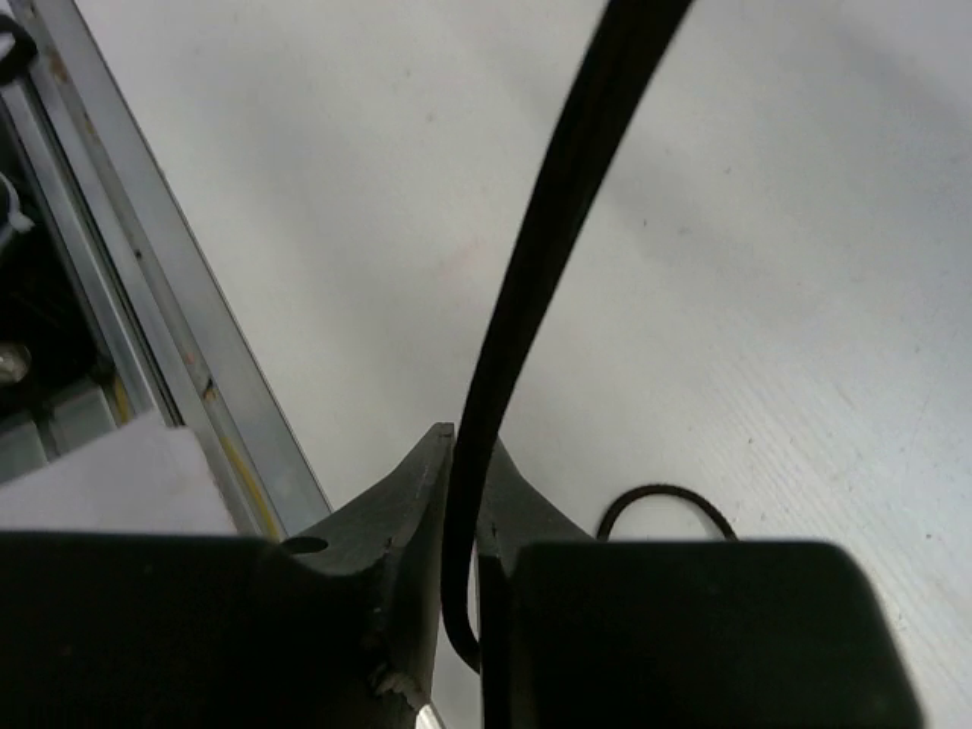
What direction, left or right, puts the gripper in line with the metal rail seen at (137, 258)?
left
Given the gripper's current pointing direction, how far ahead of the fingertips is the metal rail seen at (137, 258)?
around 14.6 centimeters
